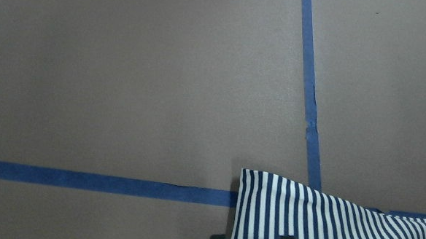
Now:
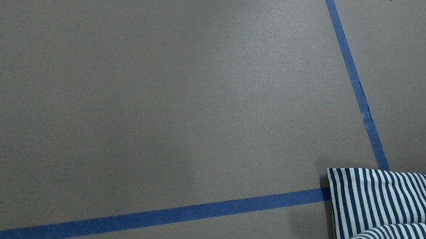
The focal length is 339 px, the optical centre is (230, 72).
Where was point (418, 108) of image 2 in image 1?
[376, 133]
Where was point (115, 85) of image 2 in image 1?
[33, 22]
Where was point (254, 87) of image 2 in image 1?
[190, 63]
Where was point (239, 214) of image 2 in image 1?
[121, 195]
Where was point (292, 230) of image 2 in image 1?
[178, 230]
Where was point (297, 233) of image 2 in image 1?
[184, 235]
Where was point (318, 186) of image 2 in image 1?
[227, 188]
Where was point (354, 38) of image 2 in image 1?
[323, 40]
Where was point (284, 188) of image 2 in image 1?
[185, 179]
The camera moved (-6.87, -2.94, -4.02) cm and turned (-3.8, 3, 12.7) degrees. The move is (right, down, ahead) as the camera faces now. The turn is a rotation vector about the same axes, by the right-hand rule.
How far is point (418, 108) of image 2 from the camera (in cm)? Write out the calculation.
Same point in image 1: (376, 133)
Lens distortion: small
With the camera's turn undone = (376, 133) rotated by (3.8, -3, -12.7) degrees = (362, 79)
Shift in x = 362 − 418 = -56 px
Pixels from centre = 362 − 230 = 132 px
Depth = (focal length × move right − pixels from centre × move ahead) ÷ shift = (339 × (-6.87) − 132 × (-4.02)) ÷ (-56) = (-2328.93 − (-530.64)) ÷ (-56) = -1798.29 ÷ (-56) = 32.1 cm
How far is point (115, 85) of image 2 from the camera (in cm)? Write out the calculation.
Same point in image 1: (33, 22)
Lens distortion: small
With the camera's turn undone = (33, 22) rotated by (3.8, -3, -12.7) degrees = (-2, 46)
Shift in x = -2 − 115 = -117 px
Pixels from centre = -2 − 230 = -232 px
Depth = (focal length × move right − pixels from centre × move ahead) ÷ shift = (339 × (-6.87) − (-232) × (-4.02)) ÷ (-117) = (-2328.93 − 932.64) ÷ (-117) = -3261.57 ÷ (-117) = 27.9 cm
